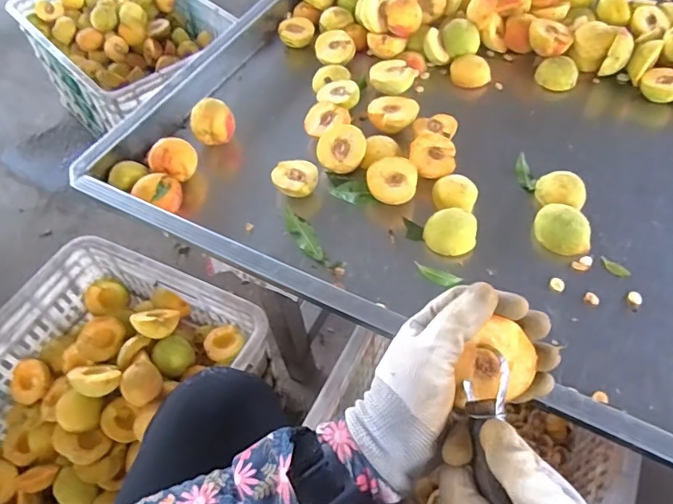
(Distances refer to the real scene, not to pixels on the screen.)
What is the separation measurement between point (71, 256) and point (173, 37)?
0.69 meters

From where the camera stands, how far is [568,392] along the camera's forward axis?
441 millimetres

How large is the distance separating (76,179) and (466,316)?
513 mm

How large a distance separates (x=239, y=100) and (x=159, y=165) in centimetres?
19.9

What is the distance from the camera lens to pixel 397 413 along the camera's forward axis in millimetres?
308

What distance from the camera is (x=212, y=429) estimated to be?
1.572 ft

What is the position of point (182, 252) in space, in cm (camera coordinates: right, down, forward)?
(-33.4, 0.1, 110.9)

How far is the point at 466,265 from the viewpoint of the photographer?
581 mm

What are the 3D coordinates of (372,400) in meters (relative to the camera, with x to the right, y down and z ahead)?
(0.023, 0.094, 0.323)

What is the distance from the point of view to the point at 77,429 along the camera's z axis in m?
0.68

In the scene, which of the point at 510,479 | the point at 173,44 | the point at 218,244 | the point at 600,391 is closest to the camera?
the point at 510,479

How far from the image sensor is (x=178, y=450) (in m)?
0.47

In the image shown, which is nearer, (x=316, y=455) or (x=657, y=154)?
(x=316, y=455)

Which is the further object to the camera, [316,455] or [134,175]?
[134,175]

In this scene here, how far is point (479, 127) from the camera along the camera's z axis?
0.71m

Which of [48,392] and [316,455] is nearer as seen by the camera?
[316,455]

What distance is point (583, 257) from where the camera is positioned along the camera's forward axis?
0.57m

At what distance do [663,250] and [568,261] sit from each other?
0.368 ft

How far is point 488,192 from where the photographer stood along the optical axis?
637mm

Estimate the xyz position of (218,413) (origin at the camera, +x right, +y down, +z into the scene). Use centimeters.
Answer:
(-11.1, 15.2, 48.4)

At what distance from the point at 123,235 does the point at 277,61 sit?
0.54m

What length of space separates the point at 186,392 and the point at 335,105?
1.386ft

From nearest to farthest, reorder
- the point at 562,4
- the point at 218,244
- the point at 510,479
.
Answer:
the point at 510,479
the point at 218,244
the point at 562,4
